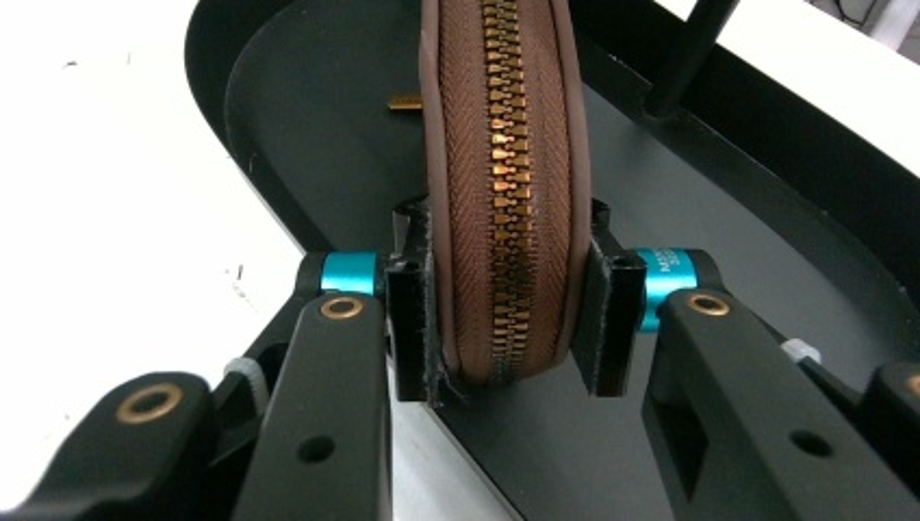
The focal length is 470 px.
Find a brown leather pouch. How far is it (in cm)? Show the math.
Pixel: (506, 133)
Edges: (431, 194), (589, 183)
Size in pixels = √((589 - 431)² + (194 - 183)²) = 158 px
Actual size ≈ 3.1 cm
Depth = focal length × actual size / size in pixels = 470 × 3.1 / 158 = 9.2 cm
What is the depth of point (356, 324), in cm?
7.0
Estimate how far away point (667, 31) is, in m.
0.174
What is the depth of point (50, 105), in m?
0.183
